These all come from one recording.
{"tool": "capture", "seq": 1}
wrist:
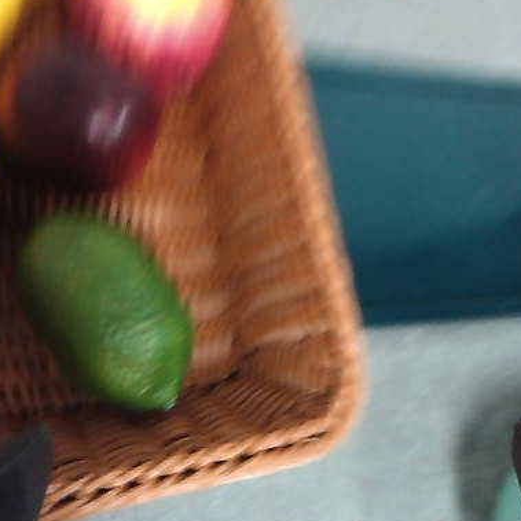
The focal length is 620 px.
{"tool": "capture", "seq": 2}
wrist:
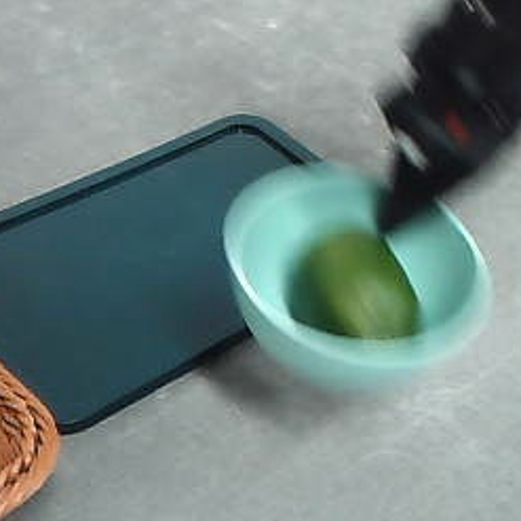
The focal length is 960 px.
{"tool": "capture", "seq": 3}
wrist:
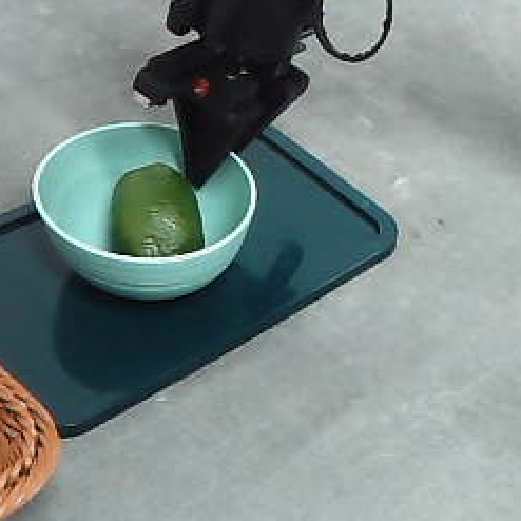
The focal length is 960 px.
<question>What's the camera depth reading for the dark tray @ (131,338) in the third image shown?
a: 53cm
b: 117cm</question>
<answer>a</answer>
